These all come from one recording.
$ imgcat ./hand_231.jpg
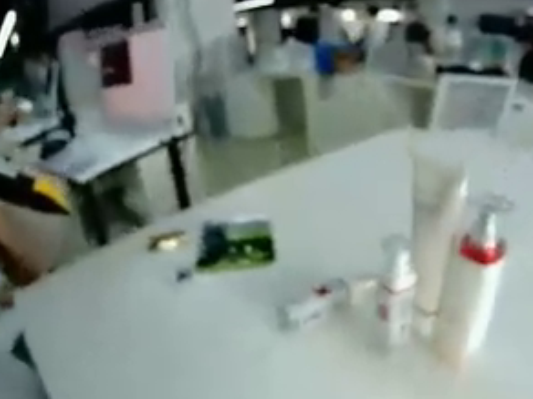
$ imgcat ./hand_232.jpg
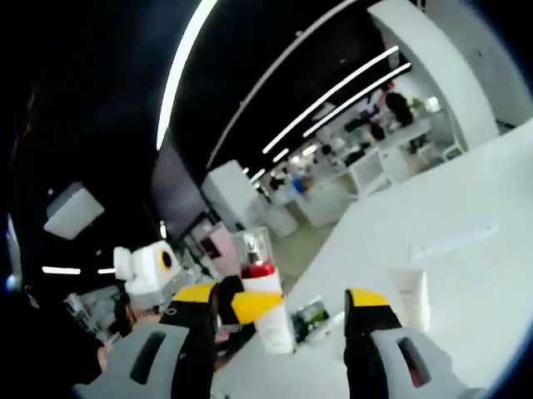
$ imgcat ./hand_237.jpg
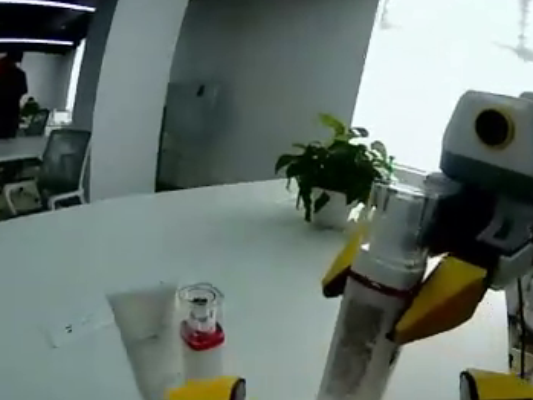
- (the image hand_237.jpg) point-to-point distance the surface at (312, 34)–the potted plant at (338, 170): 85 inches
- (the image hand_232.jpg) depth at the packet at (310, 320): 17 inches
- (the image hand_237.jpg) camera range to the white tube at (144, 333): 9 inches
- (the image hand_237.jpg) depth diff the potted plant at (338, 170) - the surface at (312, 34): -64 inches
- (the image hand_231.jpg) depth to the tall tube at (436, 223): 13 inches
